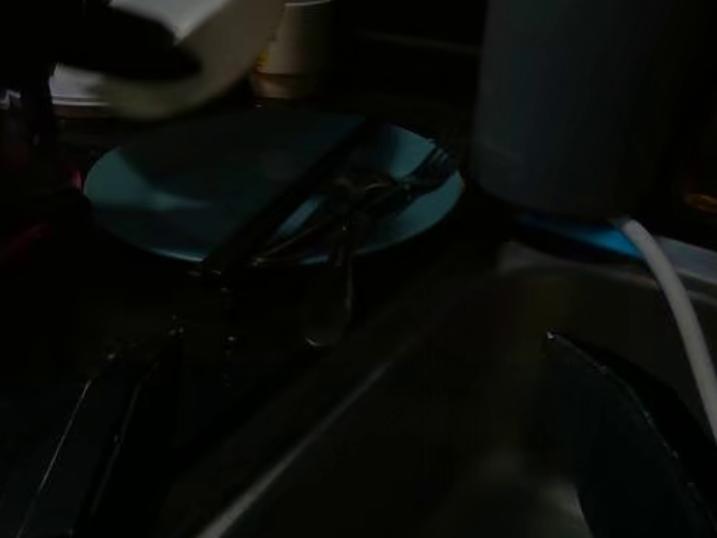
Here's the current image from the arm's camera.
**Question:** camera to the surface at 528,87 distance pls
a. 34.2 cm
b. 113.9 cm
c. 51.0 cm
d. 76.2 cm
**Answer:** a. 34.2 cm

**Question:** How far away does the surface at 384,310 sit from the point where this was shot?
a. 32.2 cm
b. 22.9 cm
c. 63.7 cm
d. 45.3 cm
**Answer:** a. 32.2 cm

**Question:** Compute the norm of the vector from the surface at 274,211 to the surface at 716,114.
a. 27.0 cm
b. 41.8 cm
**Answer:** a. 27.0 cm

